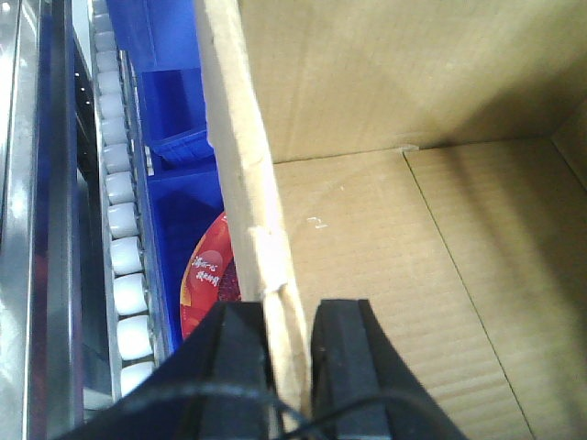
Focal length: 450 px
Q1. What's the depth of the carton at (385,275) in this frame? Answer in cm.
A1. Around 31.7 cm.

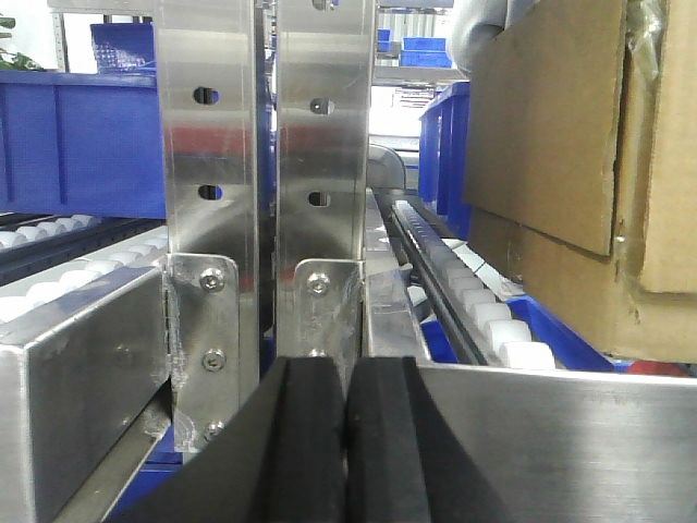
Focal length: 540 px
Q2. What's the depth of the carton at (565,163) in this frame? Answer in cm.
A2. Around 32.1 cm.

